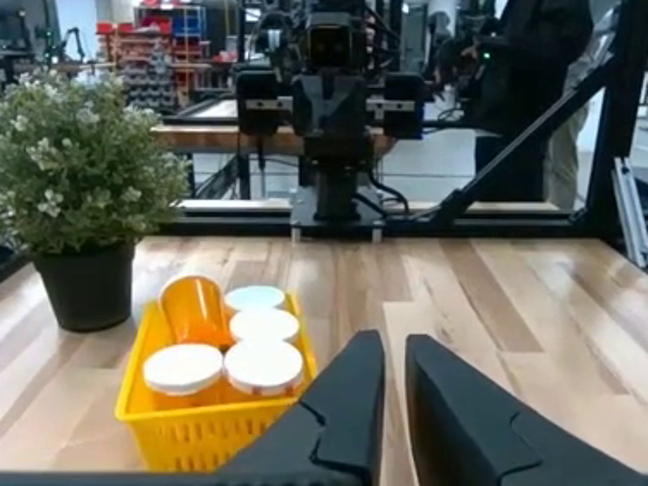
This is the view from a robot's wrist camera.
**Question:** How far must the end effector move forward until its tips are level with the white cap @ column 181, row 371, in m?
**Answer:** That'd be 0.180 metres.

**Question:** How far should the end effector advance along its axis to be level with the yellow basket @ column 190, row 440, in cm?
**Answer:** Approximately 16.2 centimetres.

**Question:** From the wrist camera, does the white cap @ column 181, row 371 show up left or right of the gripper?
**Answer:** From what I can see, left.

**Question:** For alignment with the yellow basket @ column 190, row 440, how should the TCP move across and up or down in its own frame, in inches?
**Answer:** You'd move 3.9 inches to the left and 5.6 inches down.

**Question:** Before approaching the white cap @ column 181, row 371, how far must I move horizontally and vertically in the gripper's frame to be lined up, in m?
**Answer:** In the tool frame, pointing the fingers straight at the white cap @ column 181, row 371 calls for a shift of 0.105 metres to the left and 0.108 metres down.

